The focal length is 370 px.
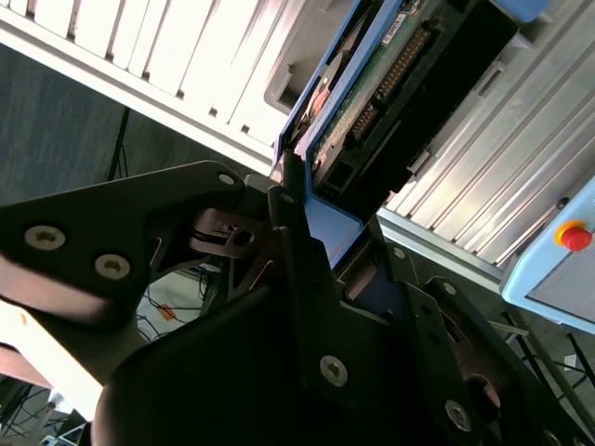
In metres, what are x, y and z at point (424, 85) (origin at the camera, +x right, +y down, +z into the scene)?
(0.039, -0.041, 0.110)

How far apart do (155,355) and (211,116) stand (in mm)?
393

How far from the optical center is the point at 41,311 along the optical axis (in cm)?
6.6

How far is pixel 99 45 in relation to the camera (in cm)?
37.9

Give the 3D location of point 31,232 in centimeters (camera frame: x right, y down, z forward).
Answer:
(-4.9, 0.2, 6.7)

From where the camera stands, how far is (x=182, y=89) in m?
0.404

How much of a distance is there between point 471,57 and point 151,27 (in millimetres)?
364

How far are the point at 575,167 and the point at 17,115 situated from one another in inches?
60.68

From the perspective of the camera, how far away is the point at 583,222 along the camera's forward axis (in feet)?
1.448

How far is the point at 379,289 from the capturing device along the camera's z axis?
11.3cm

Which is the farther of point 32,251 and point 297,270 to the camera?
point 297,270

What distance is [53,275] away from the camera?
0.204 ft

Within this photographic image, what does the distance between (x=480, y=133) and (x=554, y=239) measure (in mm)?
167

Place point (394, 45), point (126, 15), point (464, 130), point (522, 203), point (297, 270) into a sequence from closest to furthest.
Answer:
point (297, 270), point (394, 45), point (126, 15), point (464, 130), point (522, 203)

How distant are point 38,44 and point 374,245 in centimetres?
43.4

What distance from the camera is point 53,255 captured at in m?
0.065

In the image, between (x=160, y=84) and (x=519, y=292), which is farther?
(x=519, y=292)

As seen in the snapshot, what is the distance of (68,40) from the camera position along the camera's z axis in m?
0.377

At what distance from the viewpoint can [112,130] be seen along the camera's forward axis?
49.48 inches

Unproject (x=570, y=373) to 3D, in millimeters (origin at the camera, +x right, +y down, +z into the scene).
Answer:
(1333, 740, 1771)

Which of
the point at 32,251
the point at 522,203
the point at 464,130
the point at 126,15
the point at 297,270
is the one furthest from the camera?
the point at 522,203

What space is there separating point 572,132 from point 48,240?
52.6 centimetres

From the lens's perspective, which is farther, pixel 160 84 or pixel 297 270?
pixel 160 84
